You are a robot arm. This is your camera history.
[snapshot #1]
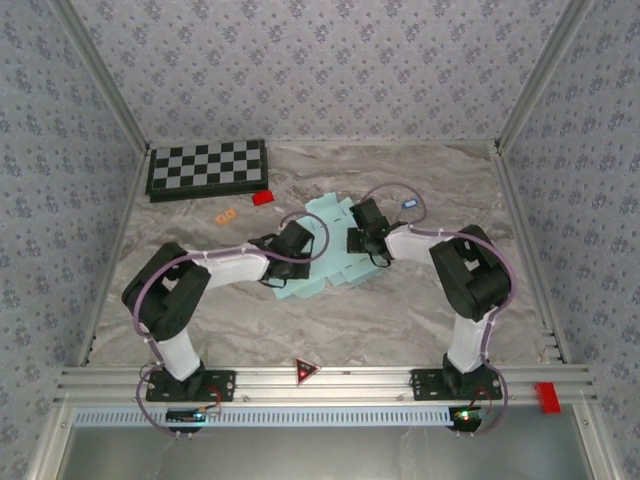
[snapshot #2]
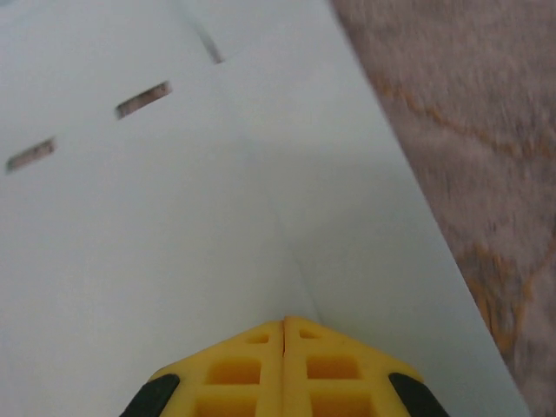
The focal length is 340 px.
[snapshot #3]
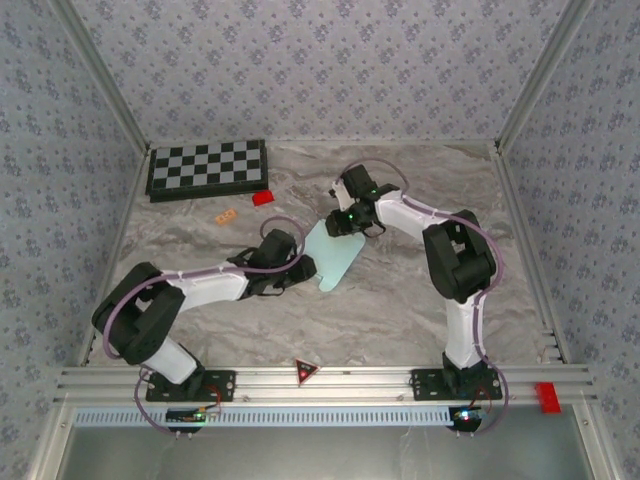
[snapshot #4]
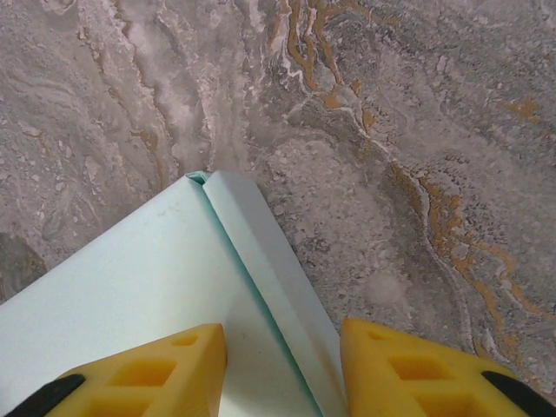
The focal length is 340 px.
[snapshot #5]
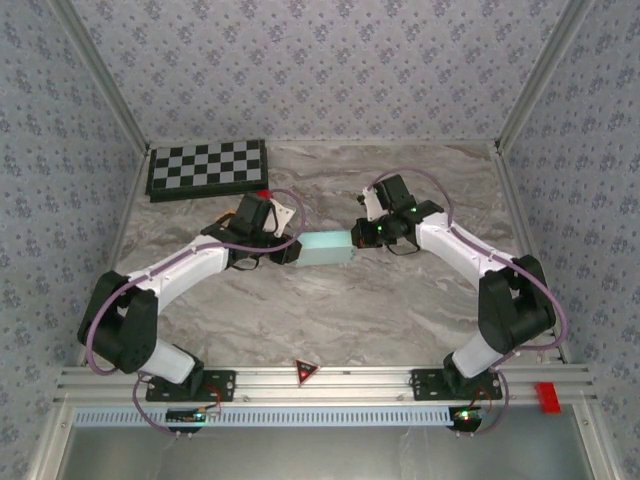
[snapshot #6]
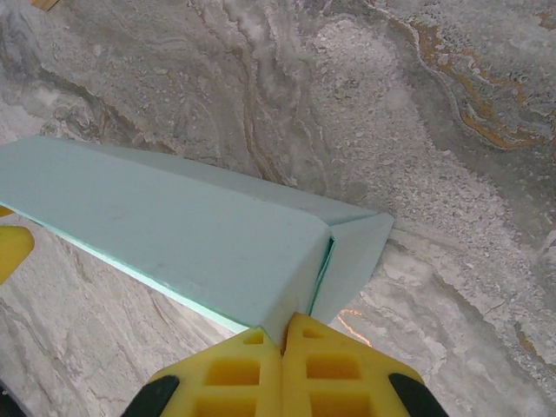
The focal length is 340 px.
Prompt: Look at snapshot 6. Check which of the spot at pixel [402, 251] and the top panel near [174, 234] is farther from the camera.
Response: spot at pixel [402, 251]

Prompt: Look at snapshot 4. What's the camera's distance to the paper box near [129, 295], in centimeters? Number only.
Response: 10.2

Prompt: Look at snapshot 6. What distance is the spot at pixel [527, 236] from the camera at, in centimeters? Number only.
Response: 15.9

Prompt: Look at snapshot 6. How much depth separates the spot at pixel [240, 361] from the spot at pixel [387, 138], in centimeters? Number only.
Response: 11.6

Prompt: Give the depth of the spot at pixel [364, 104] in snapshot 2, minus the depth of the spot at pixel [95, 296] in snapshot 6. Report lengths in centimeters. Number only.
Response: -20.4

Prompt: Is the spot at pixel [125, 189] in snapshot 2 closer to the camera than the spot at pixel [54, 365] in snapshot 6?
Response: yes

